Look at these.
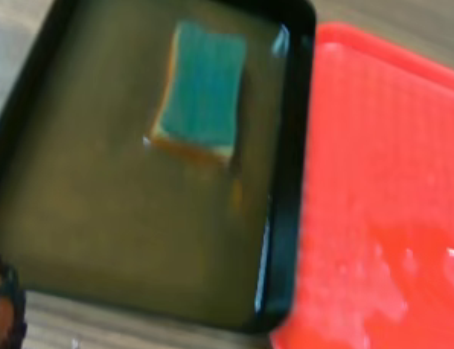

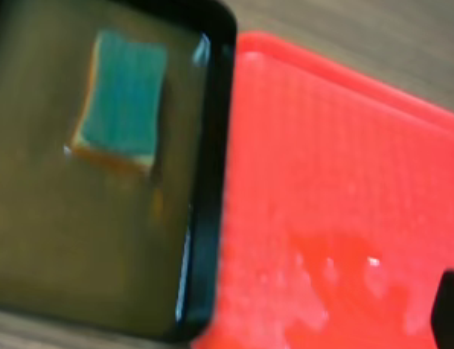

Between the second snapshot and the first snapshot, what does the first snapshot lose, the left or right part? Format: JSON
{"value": "right"}

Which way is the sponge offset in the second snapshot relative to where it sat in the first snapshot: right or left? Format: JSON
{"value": "left"}

